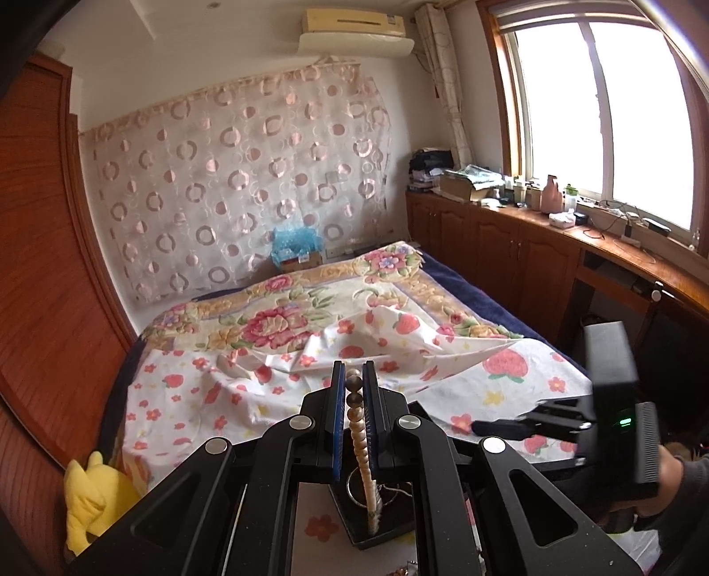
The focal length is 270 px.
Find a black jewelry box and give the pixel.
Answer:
[386, 527]

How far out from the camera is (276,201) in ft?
6.038

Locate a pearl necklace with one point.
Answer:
[361,448]

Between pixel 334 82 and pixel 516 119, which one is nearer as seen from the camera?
pixel 516 119

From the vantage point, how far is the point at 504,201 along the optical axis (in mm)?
1494

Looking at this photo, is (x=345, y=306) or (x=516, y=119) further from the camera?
(x=516, y=119)

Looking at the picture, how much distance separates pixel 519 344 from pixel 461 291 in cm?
71.9

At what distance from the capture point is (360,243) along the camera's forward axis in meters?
2.159

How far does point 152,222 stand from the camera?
1.494 meters

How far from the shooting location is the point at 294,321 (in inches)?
41.84

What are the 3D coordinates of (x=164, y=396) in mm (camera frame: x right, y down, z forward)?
(-599, 299, 668)

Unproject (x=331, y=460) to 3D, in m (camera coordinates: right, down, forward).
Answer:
(-0.006, 0.045, 0.067)

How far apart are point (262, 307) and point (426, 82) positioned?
7.323 feet

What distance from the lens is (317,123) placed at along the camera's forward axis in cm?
164.8

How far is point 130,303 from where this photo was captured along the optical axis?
1628 millimetres

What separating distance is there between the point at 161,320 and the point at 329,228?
138.4 centimetres

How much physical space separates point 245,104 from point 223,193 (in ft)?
2.176

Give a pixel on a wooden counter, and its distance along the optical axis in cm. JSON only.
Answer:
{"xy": [554, 231], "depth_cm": 102.5}

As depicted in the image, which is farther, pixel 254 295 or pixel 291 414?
pixel 254 295

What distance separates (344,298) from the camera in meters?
1.169
